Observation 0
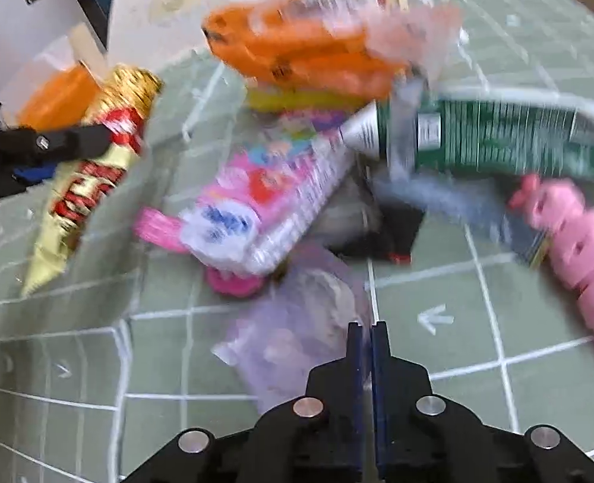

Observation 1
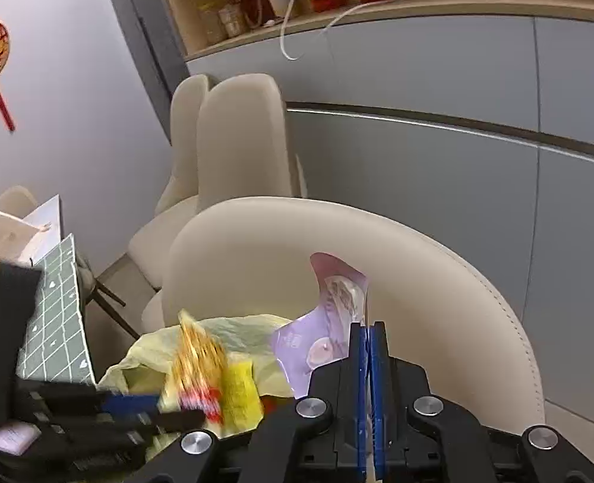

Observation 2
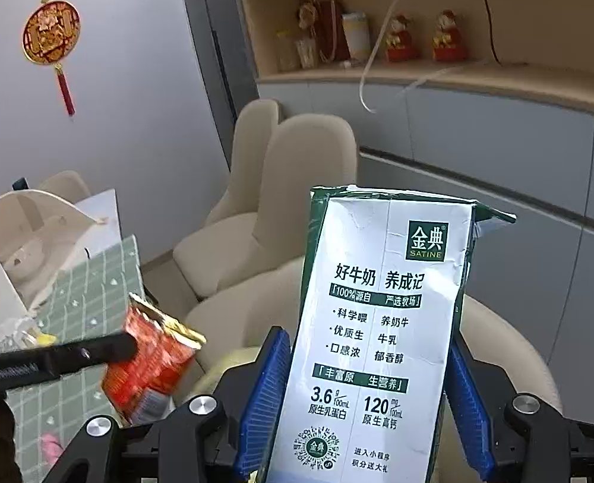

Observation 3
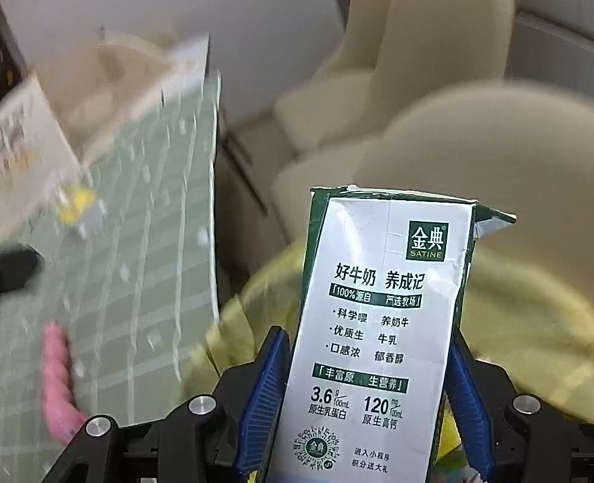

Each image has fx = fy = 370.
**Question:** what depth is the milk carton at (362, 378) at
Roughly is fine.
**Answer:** 99 mm from the camera.

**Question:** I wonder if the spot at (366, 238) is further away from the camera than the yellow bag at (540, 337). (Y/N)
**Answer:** N

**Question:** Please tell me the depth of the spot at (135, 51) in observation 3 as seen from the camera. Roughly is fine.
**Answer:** Roughly 784 mm from the viewpoint.

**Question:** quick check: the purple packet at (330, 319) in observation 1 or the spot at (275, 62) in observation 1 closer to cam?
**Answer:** The purple packet at (330, 319) in observation 1 sits closer.

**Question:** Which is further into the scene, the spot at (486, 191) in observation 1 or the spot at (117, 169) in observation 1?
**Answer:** Probably the spot at (117, 169) in observation 1.

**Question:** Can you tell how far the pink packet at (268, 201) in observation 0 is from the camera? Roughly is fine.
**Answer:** About 177 mm.

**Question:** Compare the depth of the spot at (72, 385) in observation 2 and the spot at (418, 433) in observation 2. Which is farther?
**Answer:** Farther: the spot at (72, 385) in observation 2

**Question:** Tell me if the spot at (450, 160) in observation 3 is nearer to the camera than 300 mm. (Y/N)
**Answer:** Y

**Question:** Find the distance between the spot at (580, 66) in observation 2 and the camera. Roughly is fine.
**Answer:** It's roughly 556 mm from the lens.

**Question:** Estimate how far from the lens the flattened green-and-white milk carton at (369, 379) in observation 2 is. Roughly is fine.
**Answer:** That's 100 mm.

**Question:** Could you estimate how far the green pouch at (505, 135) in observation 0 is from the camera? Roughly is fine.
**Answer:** It's roughly 139 mm from the lens.

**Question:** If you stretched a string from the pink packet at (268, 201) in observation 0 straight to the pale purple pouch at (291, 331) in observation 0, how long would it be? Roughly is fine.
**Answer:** Best guess: 63 mm.

